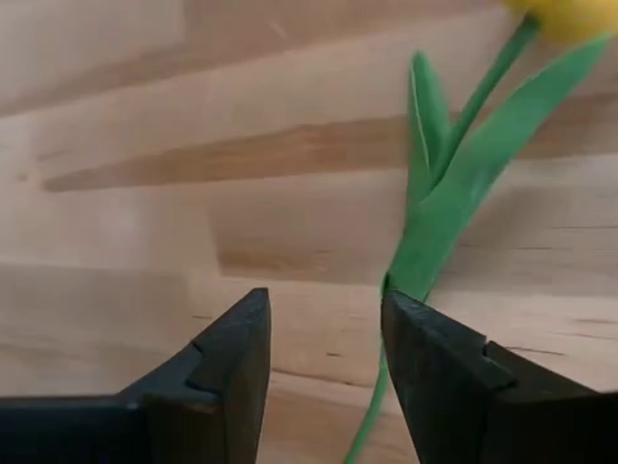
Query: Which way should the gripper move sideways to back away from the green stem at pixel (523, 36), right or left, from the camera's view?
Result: left
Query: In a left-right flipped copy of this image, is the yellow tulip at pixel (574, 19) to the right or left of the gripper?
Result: left
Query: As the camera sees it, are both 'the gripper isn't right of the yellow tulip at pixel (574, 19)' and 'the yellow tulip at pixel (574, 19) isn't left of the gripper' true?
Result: yes
